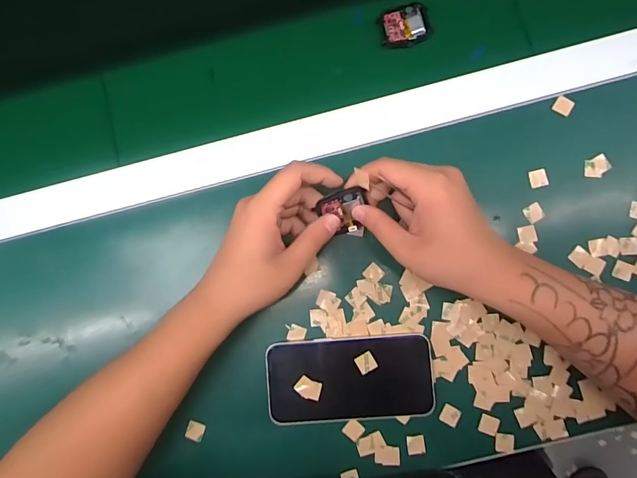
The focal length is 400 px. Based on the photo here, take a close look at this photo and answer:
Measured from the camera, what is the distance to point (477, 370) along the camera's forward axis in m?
0.361

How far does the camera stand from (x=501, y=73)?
44.8 centimetres

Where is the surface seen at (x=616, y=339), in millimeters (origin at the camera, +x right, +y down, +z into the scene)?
(214, 72, 289)

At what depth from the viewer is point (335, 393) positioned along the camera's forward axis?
1.170 ft

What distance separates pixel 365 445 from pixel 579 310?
21.1 cm

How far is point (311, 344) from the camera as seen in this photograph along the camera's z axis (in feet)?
1.188

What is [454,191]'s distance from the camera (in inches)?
11.39

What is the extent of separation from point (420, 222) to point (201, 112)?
0.252m

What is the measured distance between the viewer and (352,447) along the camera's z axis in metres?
0.366

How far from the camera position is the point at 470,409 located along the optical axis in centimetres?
36.0

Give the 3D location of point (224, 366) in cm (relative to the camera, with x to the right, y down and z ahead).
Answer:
(-8.8, 12.0, 37.9)

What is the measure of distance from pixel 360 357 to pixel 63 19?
2.755 ft

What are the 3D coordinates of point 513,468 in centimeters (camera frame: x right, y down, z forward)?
(23.6, 27.7, 48.6)

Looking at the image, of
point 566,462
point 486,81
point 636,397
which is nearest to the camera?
point 636,397

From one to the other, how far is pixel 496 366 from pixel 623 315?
0.109 metres

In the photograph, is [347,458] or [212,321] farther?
[347,458]

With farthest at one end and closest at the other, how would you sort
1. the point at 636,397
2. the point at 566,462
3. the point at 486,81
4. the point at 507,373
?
the point at 566,462, the point at 486,81, the point at 507,373, the point at 636,397

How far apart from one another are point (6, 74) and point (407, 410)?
86.1 cm

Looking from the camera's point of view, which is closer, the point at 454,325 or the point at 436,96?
the point at 454,325

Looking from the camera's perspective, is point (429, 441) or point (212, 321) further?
point (429, 441)

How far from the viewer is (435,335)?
0.364 m

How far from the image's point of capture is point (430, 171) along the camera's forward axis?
29.0 cm

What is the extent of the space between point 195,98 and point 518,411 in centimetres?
42.3
